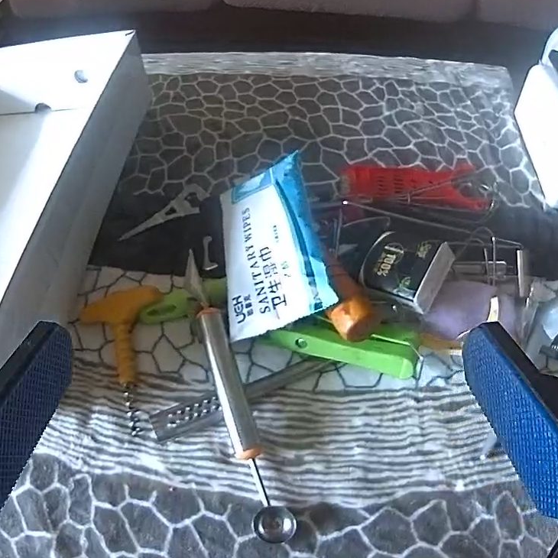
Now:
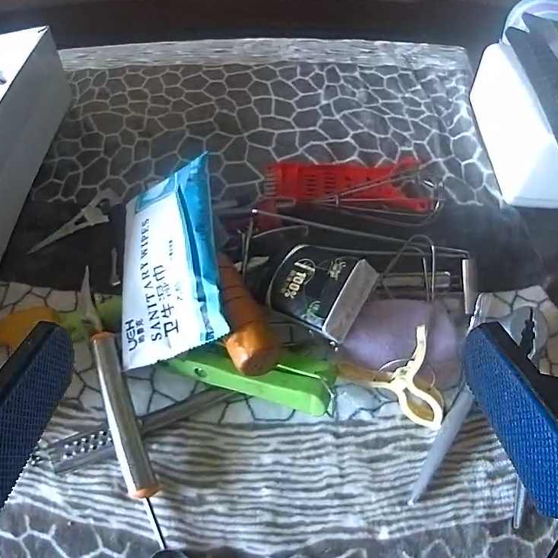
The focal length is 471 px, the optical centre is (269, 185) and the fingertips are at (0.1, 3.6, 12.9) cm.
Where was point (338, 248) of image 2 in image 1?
[416, 236]
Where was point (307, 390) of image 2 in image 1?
[400, 355]
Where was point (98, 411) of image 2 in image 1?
[200, 383]
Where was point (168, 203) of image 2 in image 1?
[268, 194]
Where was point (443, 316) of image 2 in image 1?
[505, 297]
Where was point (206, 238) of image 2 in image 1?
[308, 224]
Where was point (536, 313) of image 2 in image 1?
out of view
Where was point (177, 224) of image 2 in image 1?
[280, 211]
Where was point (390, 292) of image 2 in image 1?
[460, 276]
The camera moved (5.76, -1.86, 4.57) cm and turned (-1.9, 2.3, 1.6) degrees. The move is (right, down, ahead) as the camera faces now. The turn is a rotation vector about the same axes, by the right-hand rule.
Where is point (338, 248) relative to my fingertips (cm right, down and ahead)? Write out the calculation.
In image 1: (416, 236)
Lens distortion: too large to triangulate
Depth: about 36.0 cm
Right of the camera = (x - centre x) * depth / focal length = (338 - 269) * 36.0 / 471 = 5.3 cm
Down from the camera = (y - centre y) * depth / focal length = (248 - 185) * 36.0 / 471 = 4.8 cm
Offset = (right, down, depth) - fingertips = (5.3, 4.8, 36.0) - (0.1, 3.6, 12.9) = (5.2, 1.2, 23.1) cm
Between the fingers? no
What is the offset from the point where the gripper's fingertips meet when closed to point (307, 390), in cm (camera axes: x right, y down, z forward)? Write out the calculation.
In image 1: (400, 355)
Lens distortion: too large to triangulate
Depth: about 26.2 cm
Right of the camera: about 2.3 cm
Down from the camera: about 12.2 cm
Offset = (right, down, depth) - fingertips = (2.3, 12.2, 26.2) - (0.1, 3.6, 12.9) = (2.2, 8.6, 13.3) cm
Between the fingers? no
